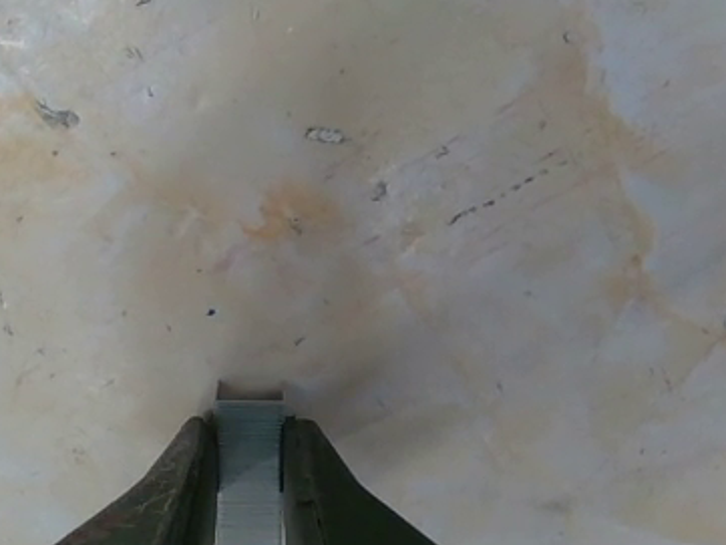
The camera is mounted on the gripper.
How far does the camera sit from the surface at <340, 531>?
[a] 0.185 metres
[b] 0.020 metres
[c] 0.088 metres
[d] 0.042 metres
[c]
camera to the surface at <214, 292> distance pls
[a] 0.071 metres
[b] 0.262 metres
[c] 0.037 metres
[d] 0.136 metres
[d]
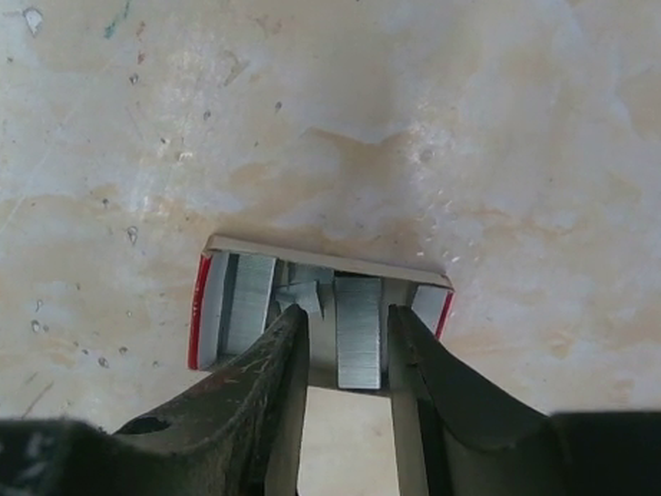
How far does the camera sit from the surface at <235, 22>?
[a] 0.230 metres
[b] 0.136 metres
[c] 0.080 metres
[b]
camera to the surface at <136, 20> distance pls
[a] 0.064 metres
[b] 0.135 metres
[b]
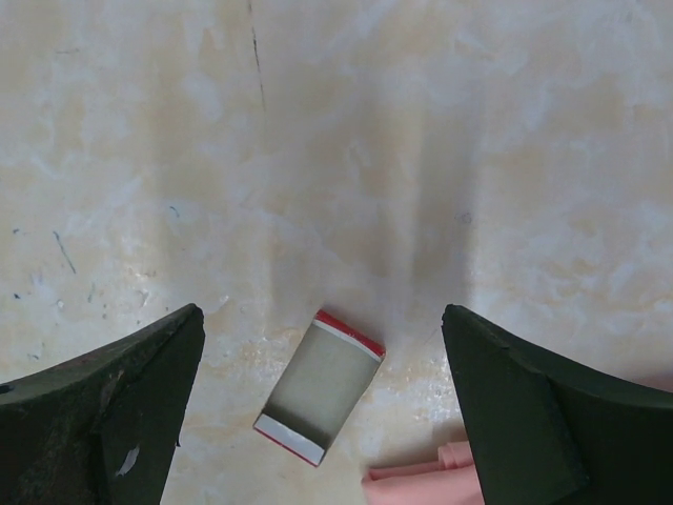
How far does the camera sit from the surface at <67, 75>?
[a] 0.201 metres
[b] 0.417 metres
[a]
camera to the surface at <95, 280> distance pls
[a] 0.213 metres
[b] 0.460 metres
[a]
